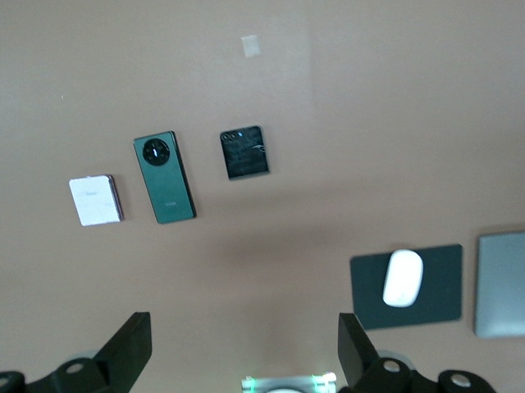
Straight-line range from the fingertips to the black phone at pixel (243, 143): 0.408 metres.
Straight-line range from the fingertips to the green phone at pixel (157, 151): 0.438 metres.
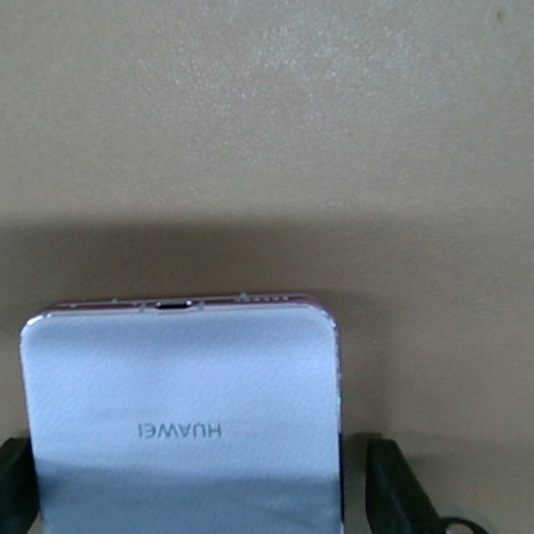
Straight-line range from the fingertips to the pale lilac-white phone: 0.043 metres.
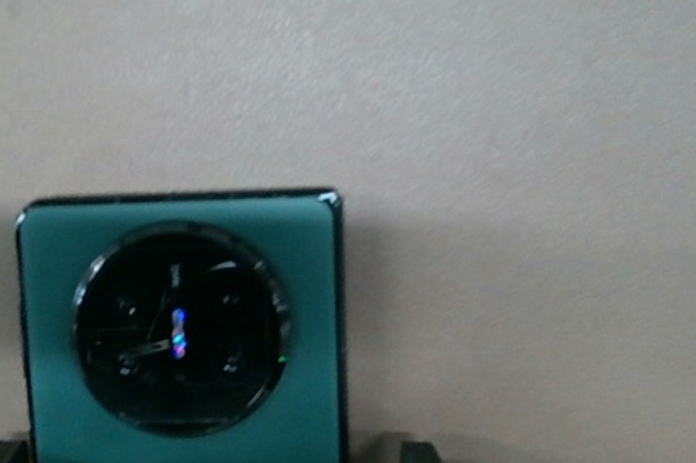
Straight-line range from the fingertips to the dark green phone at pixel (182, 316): 0.052 metres.
